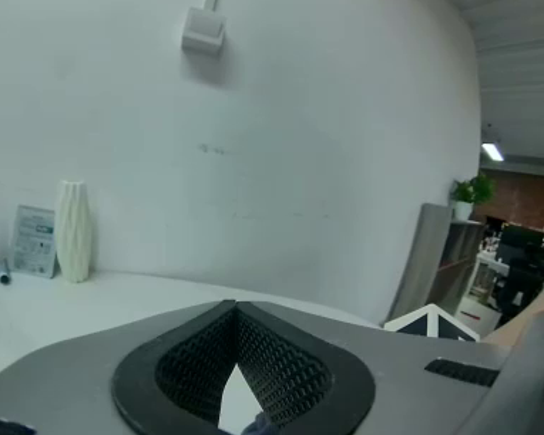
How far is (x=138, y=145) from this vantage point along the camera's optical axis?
378mm

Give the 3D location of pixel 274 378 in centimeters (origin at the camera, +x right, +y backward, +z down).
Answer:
(0.3, -8.1, 6.8)

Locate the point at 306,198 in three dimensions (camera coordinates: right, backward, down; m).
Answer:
(0.098, -0.605, -0.053)

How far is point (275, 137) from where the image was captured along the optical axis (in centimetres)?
51.7

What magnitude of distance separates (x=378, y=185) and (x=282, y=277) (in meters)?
0.458

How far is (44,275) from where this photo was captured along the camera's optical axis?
294 millimetres

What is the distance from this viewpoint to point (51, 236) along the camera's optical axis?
0.312 metres

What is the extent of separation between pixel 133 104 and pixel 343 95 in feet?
1.879

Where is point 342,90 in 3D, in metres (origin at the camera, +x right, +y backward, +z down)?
(0.222, -0.578, -0.372)

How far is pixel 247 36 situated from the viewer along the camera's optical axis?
416 mm

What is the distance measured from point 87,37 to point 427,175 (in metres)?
1.297

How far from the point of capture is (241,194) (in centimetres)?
51.3

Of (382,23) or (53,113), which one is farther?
(382,23)

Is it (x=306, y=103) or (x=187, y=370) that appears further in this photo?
(x=306, y=103)

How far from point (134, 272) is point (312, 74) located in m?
0.689

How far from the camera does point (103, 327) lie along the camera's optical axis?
0.264 metres

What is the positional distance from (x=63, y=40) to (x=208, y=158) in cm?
43.5

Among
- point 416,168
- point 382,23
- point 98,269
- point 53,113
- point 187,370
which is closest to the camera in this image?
point 187,370

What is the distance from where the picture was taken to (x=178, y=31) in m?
0.344

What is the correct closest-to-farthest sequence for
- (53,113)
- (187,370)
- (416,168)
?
(187,370)
(53,113)
(416,168)

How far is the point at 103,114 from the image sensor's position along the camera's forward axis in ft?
1.065

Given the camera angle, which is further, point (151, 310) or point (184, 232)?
point (184, 232)

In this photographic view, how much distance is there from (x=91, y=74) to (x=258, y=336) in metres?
0.535
